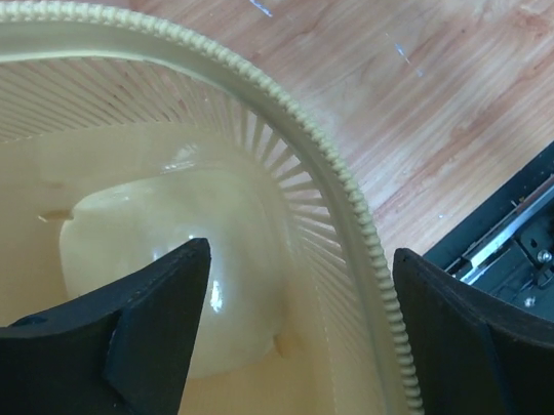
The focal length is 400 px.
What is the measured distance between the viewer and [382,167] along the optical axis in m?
0.40

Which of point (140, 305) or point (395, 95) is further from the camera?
point (395, 95)

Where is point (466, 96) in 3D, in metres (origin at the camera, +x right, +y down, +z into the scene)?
(0.195, -0.114, 0.399)

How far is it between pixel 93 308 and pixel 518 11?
483 mm

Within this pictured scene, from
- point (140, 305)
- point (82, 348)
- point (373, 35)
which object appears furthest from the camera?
point (373, 35)

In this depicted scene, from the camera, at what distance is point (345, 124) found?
395mm

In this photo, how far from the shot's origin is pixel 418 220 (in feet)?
1.32

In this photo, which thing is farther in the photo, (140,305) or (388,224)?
(388,224)

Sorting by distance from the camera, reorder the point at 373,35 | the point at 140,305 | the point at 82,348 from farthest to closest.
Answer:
1. the point at 373,35
2. the point at 140,305
3. the point at 82,348

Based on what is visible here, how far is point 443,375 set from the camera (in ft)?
0.30

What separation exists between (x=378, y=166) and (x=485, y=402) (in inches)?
13.44

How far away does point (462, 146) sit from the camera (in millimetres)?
401

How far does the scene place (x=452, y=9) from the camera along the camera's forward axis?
39.4 cm

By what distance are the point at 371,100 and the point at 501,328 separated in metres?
0.35

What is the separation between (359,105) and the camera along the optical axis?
394 mm

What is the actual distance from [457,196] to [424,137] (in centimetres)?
7.0

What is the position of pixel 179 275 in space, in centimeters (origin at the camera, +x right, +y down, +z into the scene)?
(-2.8, 1.9, 11.7)

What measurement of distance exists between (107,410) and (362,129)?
1.176 feet

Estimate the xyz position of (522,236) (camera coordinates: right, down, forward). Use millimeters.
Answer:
(258, 30, 403)

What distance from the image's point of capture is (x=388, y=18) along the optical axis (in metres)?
0.39

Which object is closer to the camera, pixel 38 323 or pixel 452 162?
pixel 38 323

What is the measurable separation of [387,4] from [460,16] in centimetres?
7.8

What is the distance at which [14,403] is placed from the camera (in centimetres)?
5.8
